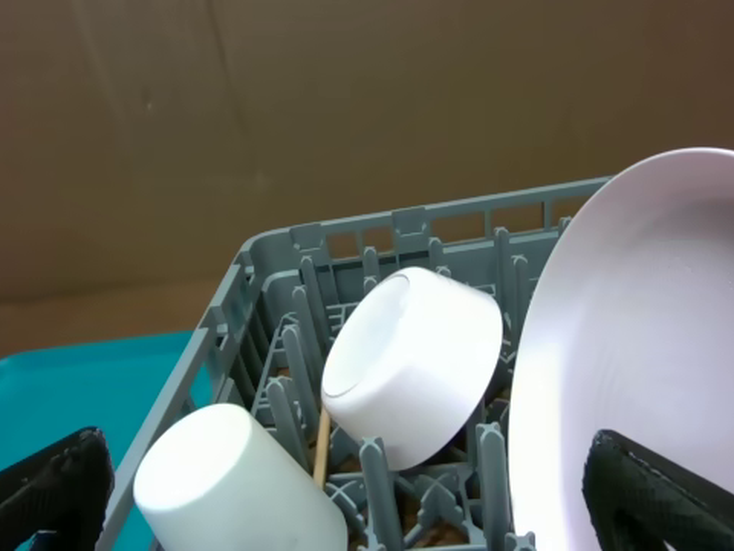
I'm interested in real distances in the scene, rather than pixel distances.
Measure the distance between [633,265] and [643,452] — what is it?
148 mm

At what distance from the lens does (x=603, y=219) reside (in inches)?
8.35

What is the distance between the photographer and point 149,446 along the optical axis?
0.231m

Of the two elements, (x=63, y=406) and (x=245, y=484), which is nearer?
(x=245, y=484)

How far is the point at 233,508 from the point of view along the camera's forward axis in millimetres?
190

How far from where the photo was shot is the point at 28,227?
2.073 feet

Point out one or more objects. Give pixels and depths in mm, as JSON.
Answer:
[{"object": "pale pink plate", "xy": [688, 337], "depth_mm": 189}, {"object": "grey dish rack", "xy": [268, 251], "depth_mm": 454}]

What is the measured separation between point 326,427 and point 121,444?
18.2 centimetres

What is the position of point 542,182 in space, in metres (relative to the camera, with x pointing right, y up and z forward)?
(0.203, 0.107, 0.583)

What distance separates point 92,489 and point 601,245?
0.207m

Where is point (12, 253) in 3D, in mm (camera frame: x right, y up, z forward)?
(-483, 30, 652)

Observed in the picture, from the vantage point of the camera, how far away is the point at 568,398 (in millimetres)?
231

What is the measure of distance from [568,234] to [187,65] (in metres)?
0.470

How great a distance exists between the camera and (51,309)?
64.5 centimetres

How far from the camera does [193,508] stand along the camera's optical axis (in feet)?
0.607

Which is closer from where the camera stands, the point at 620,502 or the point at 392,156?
the point at 620,502

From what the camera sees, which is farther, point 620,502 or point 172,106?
point 172,106

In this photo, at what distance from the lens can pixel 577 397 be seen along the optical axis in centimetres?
22.8
